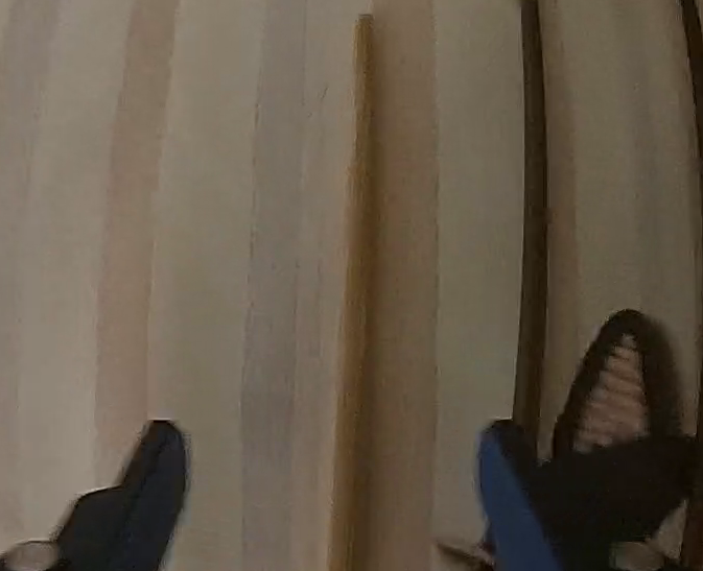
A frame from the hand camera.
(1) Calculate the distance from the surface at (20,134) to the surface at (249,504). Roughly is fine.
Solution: 4 in
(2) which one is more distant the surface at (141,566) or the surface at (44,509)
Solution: the surface at (44,509)
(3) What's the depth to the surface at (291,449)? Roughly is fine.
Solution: 5 in
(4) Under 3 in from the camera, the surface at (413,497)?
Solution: no
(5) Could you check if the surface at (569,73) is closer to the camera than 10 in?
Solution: yes
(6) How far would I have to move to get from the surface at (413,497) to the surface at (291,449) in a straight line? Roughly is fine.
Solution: 1 in
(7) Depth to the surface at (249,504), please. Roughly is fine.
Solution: 5 in
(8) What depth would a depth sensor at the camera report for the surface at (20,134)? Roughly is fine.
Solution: 6 in
